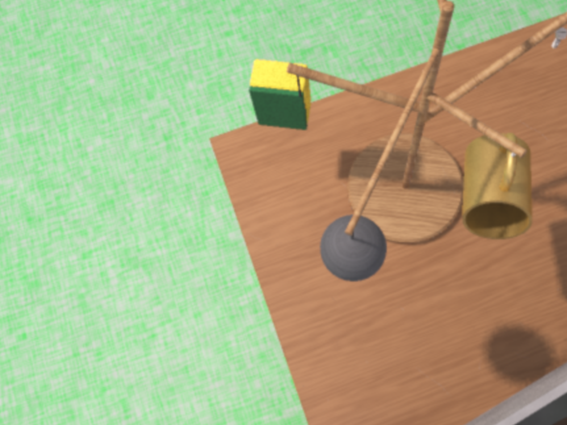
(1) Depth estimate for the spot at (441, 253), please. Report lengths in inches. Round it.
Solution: 36 in
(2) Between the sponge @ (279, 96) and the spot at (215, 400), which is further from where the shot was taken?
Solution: the spot at (215, 400)
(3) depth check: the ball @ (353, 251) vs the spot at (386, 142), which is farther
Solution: the spot at (386, 142)
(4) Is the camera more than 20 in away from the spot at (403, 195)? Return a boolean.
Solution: true
